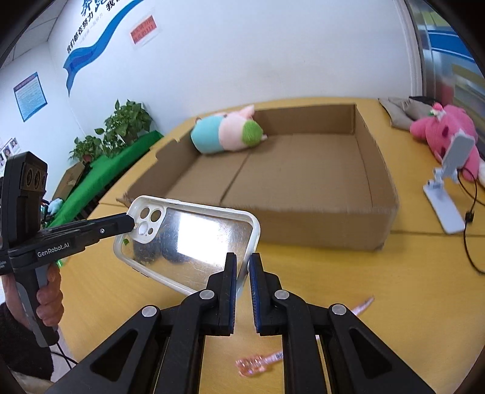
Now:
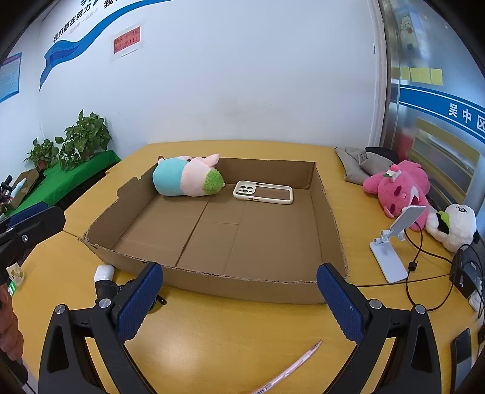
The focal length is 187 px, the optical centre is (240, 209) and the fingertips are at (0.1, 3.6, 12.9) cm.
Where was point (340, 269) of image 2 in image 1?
[391, 201]
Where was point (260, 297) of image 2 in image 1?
[301, 237]
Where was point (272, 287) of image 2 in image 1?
[316, 221]
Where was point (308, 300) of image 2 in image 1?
[356, 243]
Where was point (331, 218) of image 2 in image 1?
[375, 148]
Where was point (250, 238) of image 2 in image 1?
[293, 182]
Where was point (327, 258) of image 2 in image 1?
[375, 194]
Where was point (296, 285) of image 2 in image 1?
[342, 216]
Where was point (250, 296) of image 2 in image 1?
[291, 237]
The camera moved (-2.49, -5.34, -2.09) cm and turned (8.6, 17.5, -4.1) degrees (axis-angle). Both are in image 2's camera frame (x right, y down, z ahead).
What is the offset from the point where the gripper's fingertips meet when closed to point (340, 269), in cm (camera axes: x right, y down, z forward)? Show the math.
In image 1: (391, 201)
Lens distortion: too large to triangulate
Estimated depth ≈ 21.4 cm
Right of the camera ≈ 13.4 cm
Down from the camera ≈ 8.1 cm
From the fingertips = (right, down, depth) - fingertips = (13.4, 8.1, 21.4) - (0.1, 3.6, 12.9) = (13.3, 4.5, 8.5) cm
Between the fingers? no
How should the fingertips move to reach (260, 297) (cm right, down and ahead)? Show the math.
In image 1: (301, 237)
Lens distortion: too large to triangulate
Estimated depth ≈ 23.5 cm
Right of the camera ≈ 2.7 cm
Down from the camera ≈ 12.1 cm
From the fingertips = (right, down, depth) - fingertips = (2.7, 12.1, 23.5) - (0.1, 3.6, 12.9) = (2.6, 8.5, 10.6) cm
Between the fingers? no
